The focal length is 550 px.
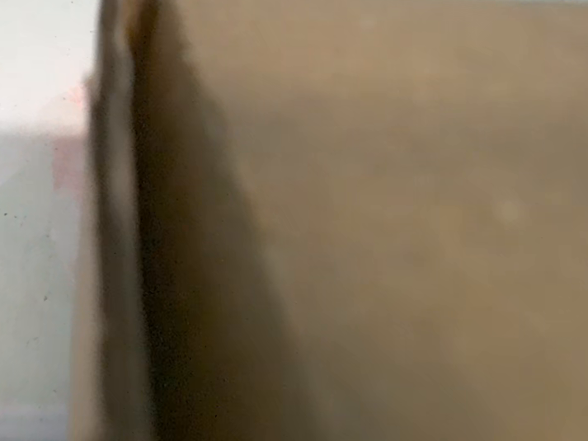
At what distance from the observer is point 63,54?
28.2cm

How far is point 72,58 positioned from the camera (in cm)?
28.1

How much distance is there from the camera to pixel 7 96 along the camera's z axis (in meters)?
0.250

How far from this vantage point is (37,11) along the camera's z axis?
297mm

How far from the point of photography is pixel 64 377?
0.181m
